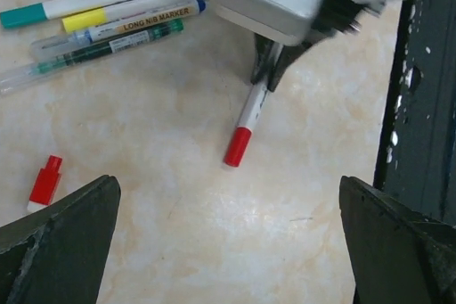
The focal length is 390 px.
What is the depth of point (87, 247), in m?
0.117
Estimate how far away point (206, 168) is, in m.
0.301
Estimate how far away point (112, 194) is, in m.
0.142
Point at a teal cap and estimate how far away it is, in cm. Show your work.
Position in the image: (23, 16)
Endpoints: (1, 21), (44, 11)
Size in pixels = √((44 - 1)² + (21 - 11)²) = 44 px
Physical size ≈ 3.0 cm
Depth = focal length · physical size / size in pixels = 390 · 3.0 / 44 = 26.6 cm
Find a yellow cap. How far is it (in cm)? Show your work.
Position in the image: (86, 19)
Endpoints: (64, 25), (105, 14)
Size in pixels = √((105 - 64)² + (25 - 14)²) = 42 px
Physical size ≈ 3.1 cm
Depth = focal length · physical size / size in pixels = 390 · 3.1 / 42 = 28.8 cm
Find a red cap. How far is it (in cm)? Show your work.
Position in the image: (241, 138)
Endpoints: (229, 165), (245, 127)
Size in pixels = √((245 - 229)² + (165 - 127)²) = 41 px
Physical size ≈ 3.2 cm
Depth = focal length · physical size / size in pixels = 390 · 3.2 / 41 = 30.4 cm
